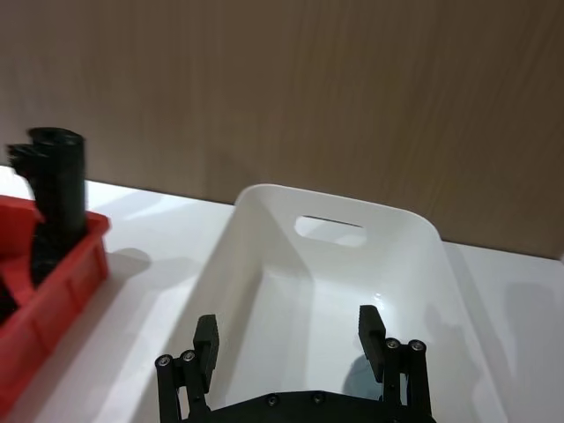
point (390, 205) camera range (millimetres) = 503
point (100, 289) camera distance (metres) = 0.373
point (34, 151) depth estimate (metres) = 0.280
